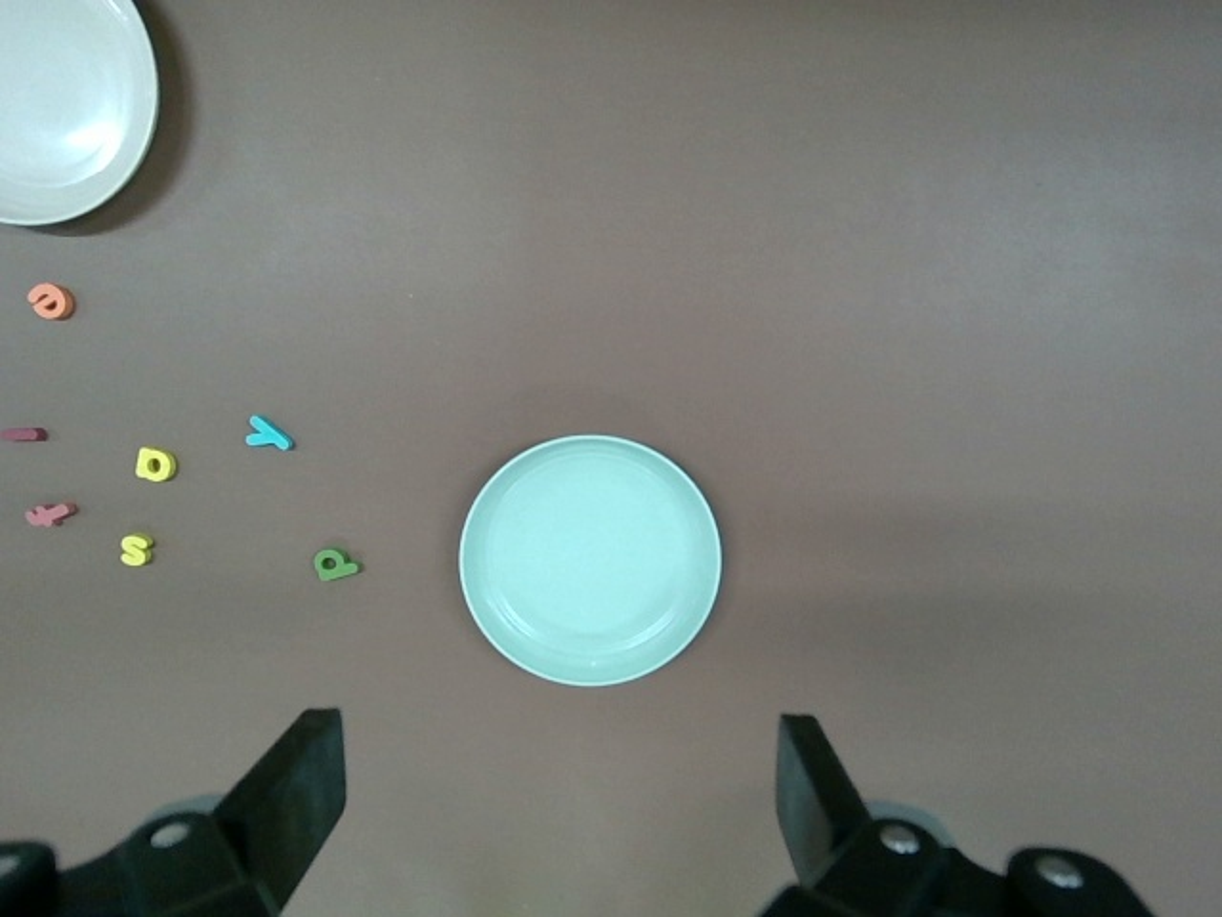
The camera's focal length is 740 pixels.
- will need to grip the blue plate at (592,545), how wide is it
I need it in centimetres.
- 19.8 cm.
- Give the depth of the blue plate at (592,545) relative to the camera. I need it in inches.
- 22.8 in.
